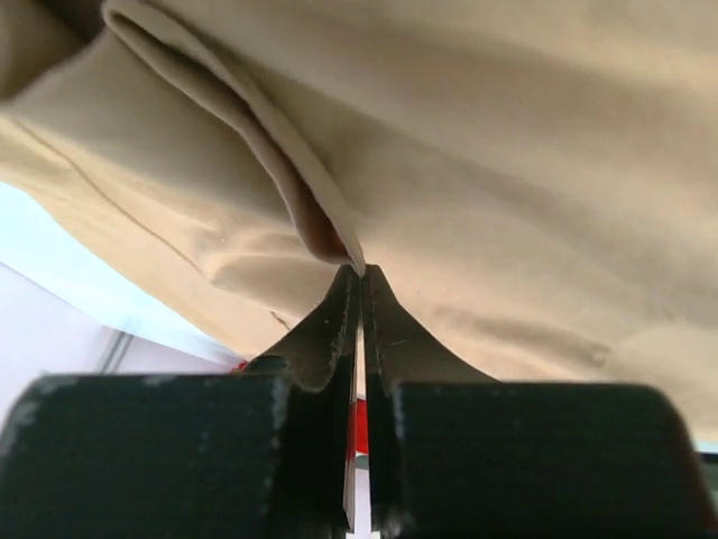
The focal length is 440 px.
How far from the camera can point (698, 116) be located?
0.101m

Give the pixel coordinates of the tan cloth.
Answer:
[361,266]

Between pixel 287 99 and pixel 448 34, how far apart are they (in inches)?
1.93

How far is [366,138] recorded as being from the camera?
0.140 meters

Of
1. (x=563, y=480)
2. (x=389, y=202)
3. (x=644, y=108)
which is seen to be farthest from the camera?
(x=389, y=202)

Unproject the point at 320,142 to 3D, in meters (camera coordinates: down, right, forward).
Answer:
(-0.042, -0.014, 0.140)

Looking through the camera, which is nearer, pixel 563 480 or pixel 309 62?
pixel 563 480

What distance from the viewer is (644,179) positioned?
0.118 m

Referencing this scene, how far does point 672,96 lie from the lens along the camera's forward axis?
10.0 centimetres

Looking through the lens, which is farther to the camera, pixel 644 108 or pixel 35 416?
pixel 644 108

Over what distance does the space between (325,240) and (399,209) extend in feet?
0.094

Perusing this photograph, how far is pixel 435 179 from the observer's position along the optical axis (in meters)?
0.144

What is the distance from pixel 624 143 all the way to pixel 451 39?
5.2 cm

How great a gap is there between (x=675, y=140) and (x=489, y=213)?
54mm

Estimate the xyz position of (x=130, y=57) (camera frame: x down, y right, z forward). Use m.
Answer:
(-0.061, -0.066, 0.123)

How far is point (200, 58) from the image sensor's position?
0.384ft

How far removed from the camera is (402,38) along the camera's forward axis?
0.349ft

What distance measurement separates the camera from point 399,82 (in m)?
0.115
